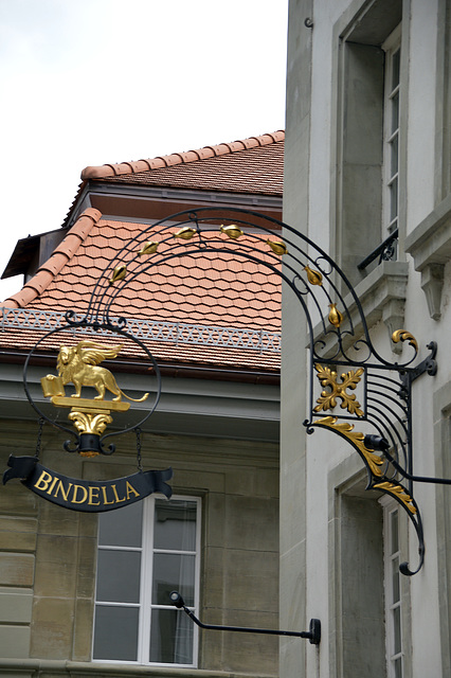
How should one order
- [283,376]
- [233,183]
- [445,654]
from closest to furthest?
[445,654] → [283,376] → [233,183]

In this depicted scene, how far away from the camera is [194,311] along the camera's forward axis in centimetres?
2820

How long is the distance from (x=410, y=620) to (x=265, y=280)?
14.2 meters

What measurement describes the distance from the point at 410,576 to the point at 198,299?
43.6ft

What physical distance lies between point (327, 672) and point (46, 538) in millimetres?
7991

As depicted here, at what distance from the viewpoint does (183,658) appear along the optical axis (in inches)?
1000

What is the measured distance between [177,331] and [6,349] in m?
2.23

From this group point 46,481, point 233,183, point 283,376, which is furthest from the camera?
point 233,183

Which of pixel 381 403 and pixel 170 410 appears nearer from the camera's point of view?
pixel 381 403

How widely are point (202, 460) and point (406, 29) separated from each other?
928 centimetres

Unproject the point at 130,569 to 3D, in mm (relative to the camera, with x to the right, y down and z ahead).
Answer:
(-889, 2160, 25906)

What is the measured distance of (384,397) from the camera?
55.8ft

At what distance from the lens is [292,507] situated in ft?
67.2

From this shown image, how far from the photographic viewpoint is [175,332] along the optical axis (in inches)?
1052

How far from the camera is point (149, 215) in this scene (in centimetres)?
3250

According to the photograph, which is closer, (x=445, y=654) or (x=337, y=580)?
(x=445, y=654)

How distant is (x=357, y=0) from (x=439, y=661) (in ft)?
22.2

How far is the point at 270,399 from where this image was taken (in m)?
25.6

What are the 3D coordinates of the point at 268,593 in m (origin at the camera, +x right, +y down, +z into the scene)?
(0.40, 2.40, 26.06)

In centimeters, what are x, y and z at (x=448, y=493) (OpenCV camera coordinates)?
(119, 83, 1480)

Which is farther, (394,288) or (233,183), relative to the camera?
(233,183)

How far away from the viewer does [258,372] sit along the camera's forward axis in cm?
2545

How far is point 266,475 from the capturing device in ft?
88.4
